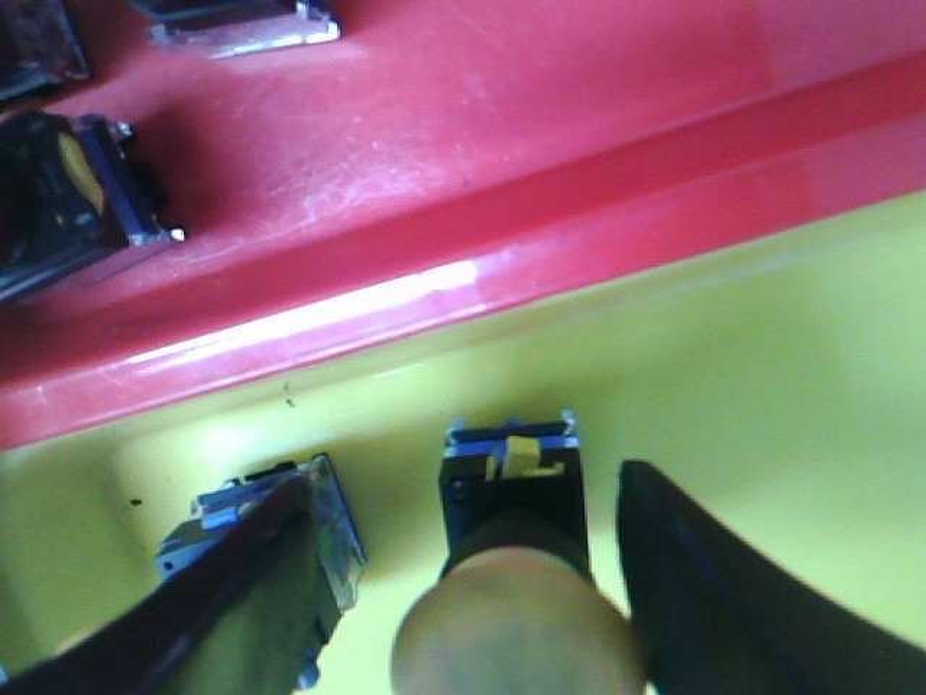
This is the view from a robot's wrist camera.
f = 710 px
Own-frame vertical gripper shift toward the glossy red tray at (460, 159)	up
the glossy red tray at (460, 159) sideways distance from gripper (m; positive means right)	-0.003
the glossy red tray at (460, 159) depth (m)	0.163
